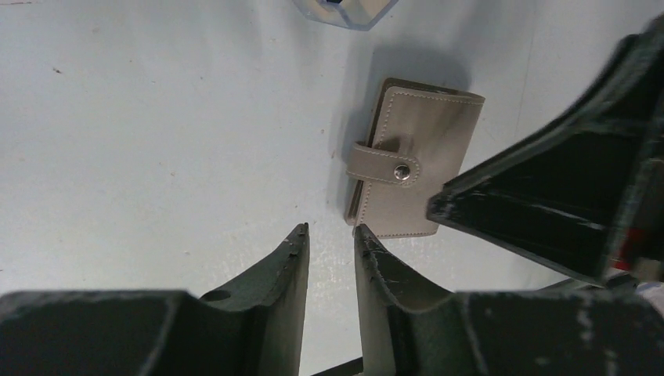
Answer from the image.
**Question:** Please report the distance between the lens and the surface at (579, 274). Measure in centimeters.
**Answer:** 14.3 cm

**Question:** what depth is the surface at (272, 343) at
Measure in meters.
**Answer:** 0.064 m

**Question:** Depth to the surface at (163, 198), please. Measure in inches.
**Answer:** 7.5 in

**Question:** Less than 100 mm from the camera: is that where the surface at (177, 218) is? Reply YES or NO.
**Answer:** NO

